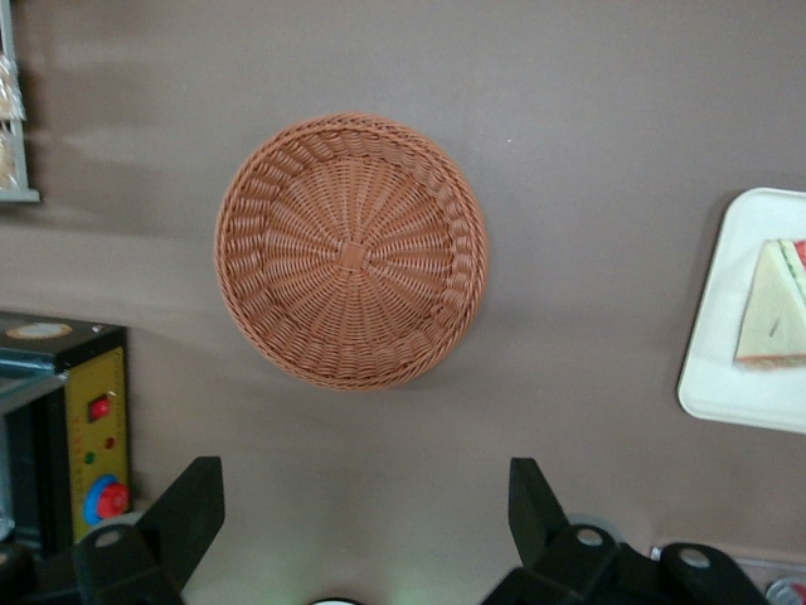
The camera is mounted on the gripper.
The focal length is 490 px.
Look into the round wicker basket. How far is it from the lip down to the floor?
1.7 in

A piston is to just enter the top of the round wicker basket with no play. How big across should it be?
10.9 in

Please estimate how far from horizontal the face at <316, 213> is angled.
1 degree

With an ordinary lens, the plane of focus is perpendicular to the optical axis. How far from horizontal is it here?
13 degrees

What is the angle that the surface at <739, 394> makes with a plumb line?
89 degrees

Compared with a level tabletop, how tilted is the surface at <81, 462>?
90 degrees

